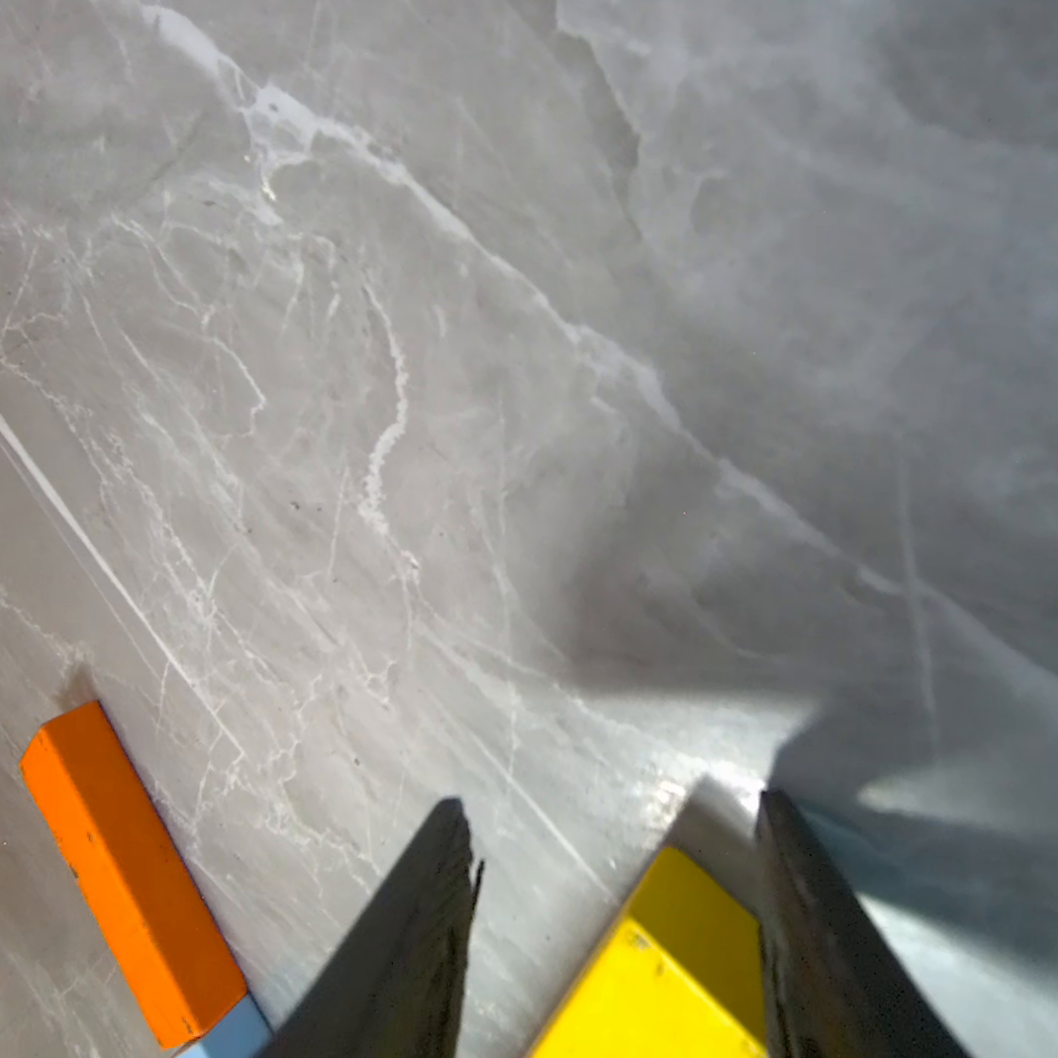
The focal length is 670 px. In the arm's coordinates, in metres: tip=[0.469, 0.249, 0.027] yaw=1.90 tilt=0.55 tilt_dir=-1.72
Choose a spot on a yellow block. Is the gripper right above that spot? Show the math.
Yellow block: pixel (665, 996)
Spot straight below the gripper: (654, 784)
Error right in the picture ≈ 0.009 m
Error up in the picture ≈ -0.019 m
Picture right, in the arm's axes = (cos(yaw), sin(yaw)) = (cos(1.90), sin(1.90)) = (-0.323, 0.946)
Picture up, in the arm's axes = (-sin(yaw), cos(yaw)) = (-0.946, -0.323)
Move = error right * picture right + error up * picture up = 0.009 * (-0.323, 0.946) + (-0.019) * (-0.946, -0.323) = (0.015, 0.015) m
Target = tip + move = (0.469, 0.249) + (0.015, 0.015) = (0.484, 0.264) m
Distance to move = sqrt(0.015^2 + 0.015^2) = 0.021 m
Lined up (within 0.02 m)? 0.021 >= 0.02, so no
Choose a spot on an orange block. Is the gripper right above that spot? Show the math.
Orange block: pixel (111, 834)
Spot straight below the gripper: (654, 784)
Error right in the picture ≈ -0.155 m
Error up in the picture ≈ -0.064 m
Picture right, in the arm's axes = (cos(yaw), sin(yaw)) = (cos(1.90), sin(1.90)) = (-0.323, 0.946)
Picture up, in the arm's axes = (-sin(yaw), cos(yaw)) = (-0.946, -0.323)
Move = error right * picture right + error up * picture up = -0.155 * (-0.323, 0.946) + (-0.064) * (-0.946, -0.323) = (0.111, -0.126) m
Target = tip + move = (0.469, 0.249) + (0.111, -0.126) = (0.580, 0.123) m
Distance to move = sqrt(0.111^2 + (-0.126)^2) = 0.168 m
Lined up (within 0.02 m)? 0.168 >= 0.02, so no
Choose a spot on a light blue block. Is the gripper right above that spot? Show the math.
Light blue block: pixel (242, 1024)
Spot straight below the gripper: (654, 784)
Error right in the picture ≈ -0.117 m
Error up in the picture ≈ -0.109 m
Picture right, in the arm's axes = (cos(yaw), sin(yaw)) = (cos(1.90), sin(1.90)) = (-0.323, 0.946)
Picture up, in the arm's axes = (-sin(yaw), cos(yaw)) = (-0.946, -0.323)
Move = error right * picture right + error up * picture up = -0.117 * (-0.323, 0.946) + (-0.109) * (-0.946, -0.323) = (0.141, -0.075) m
Target = tip + move = (0.469, 0.249) + (0.141, -0.075) = (0.610, 0.174) m
Distance to move = sqrt(0.141^2 + (-0.075)^2) = 0.160 m
Lined up (within 0.02 m)? 0.160 >= 0.02, so no
